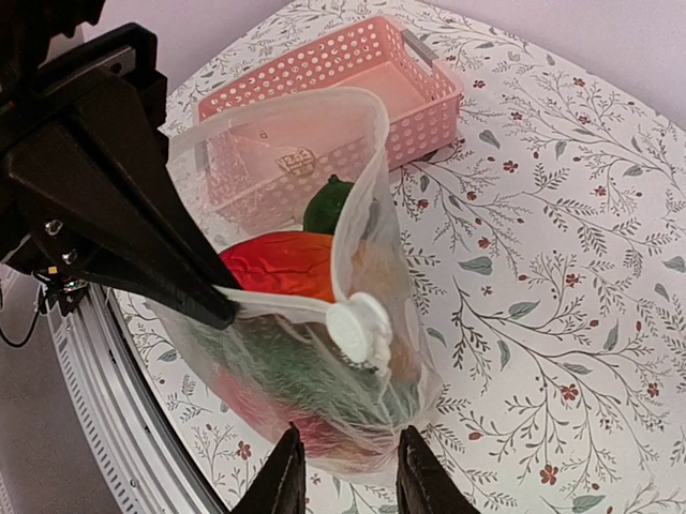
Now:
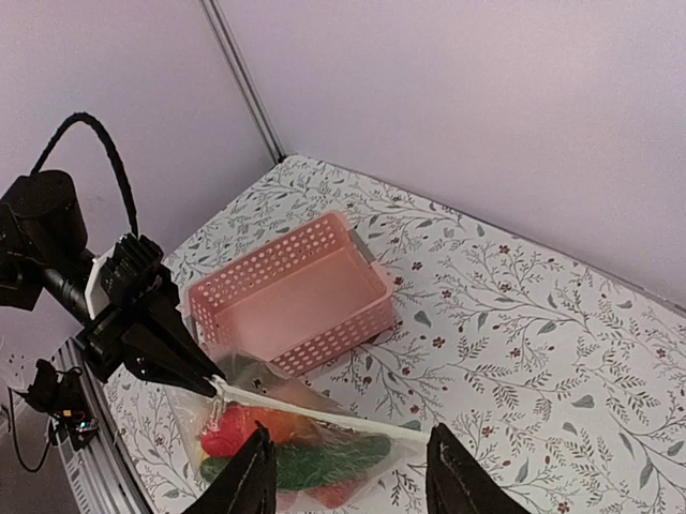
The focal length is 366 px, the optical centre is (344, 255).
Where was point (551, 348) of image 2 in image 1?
[639, 194]
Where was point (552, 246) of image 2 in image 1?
[630, 92]
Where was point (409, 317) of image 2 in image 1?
[473, 135]
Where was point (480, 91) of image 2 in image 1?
out of view
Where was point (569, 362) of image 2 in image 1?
[659, 214]
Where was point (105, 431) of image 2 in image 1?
[96, 287]
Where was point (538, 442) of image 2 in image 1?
[629, 302]
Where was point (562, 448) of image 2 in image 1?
[654, 314]
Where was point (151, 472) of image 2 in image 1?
[145, 331]
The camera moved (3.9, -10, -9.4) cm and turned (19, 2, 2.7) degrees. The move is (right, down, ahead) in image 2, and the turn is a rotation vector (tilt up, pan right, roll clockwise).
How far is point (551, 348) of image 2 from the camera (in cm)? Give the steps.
In image 1: (639, 194)
Lens distortion: too large to triangulate
Depth ≈ 42.4 cm
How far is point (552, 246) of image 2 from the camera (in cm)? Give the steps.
In image 1: (630, 92)
Lens distortion: too large to triangulate
Depth ≈ 54.0 cm
